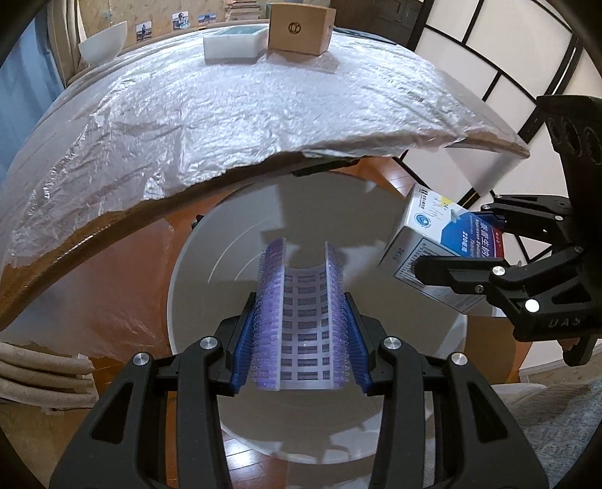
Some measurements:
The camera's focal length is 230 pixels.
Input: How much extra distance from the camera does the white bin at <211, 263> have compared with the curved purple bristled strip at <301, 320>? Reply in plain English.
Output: Approximately 9.1 centimeters.
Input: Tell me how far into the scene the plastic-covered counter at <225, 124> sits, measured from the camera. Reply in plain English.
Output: The plastic-covered counter at <225, 124> sits about 9.4 centimeters away.
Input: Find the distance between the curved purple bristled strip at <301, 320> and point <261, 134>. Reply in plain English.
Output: Best guess: 8.0 centimeters.
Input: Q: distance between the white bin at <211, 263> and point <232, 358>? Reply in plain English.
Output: Roughly 12.1 centimeters.
